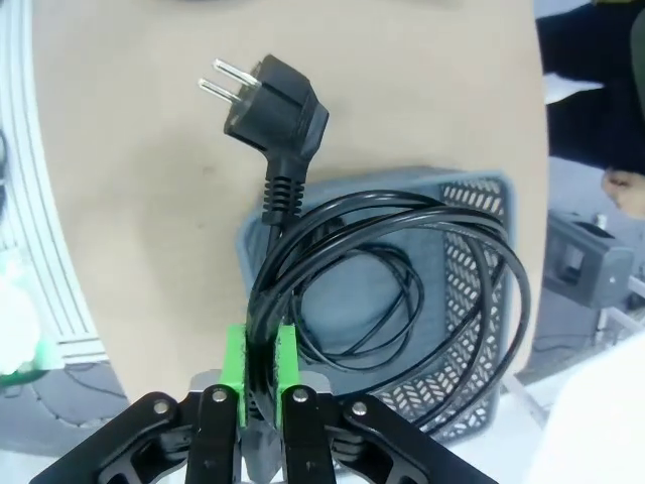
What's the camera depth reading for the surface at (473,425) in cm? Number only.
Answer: 37.4
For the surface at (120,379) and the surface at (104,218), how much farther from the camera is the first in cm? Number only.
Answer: 6.4
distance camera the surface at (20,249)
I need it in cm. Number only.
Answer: 46.8
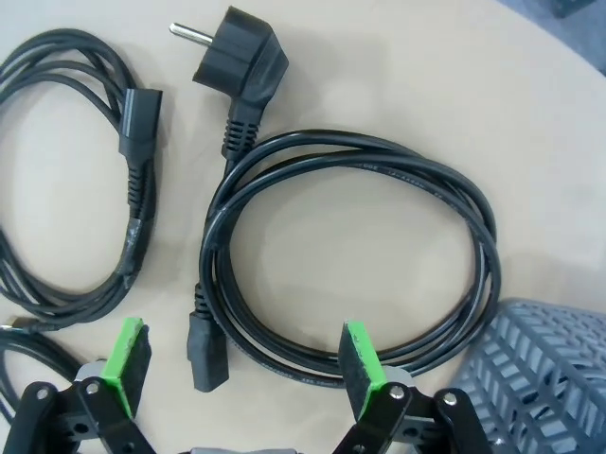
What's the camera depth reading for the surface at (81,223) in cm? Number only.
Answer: 17.3
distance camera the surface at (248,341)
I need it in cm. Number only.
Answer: 17.9
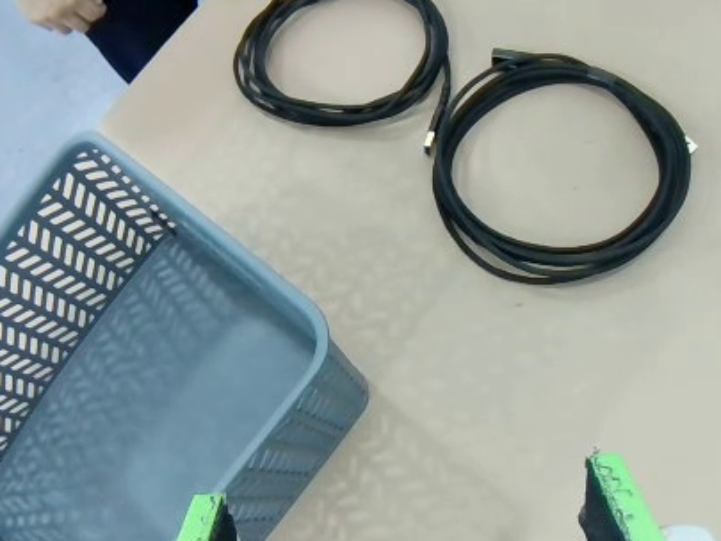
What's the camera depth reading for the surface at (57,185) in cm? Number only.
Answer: 37.6
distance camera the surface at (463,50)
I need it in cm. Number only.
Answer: 46.8
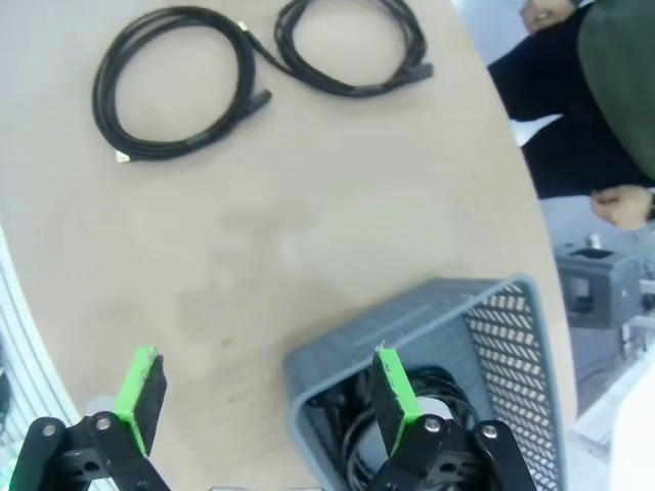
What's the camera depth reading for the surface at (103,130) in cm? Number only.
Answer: 29.5
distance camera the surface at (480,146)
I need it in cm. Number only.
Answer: 40.6
